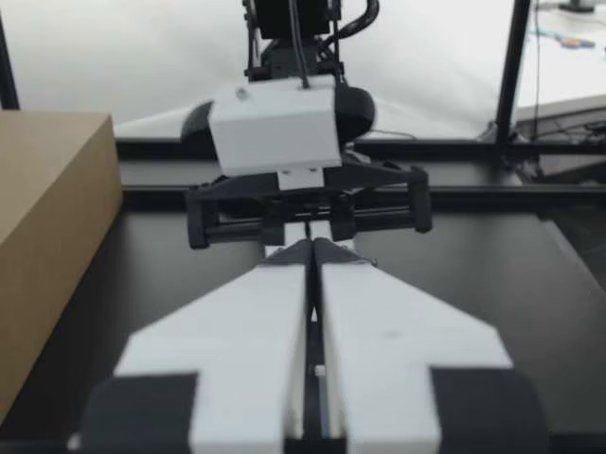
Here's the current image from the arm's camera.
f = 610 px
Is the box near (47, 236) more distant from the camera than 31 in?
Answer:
nope
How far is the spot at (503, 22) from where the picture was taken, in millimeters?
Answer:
894 mm
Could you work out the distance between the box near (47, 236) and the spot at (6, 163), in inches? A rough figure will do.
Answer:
4 in
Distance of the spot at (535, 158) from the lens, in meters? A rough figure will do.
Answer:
0.92 m
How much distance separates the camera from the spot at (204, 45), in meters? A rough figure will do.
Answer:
0.98 m
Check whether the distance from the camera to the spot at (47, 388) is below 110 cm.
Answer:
yep
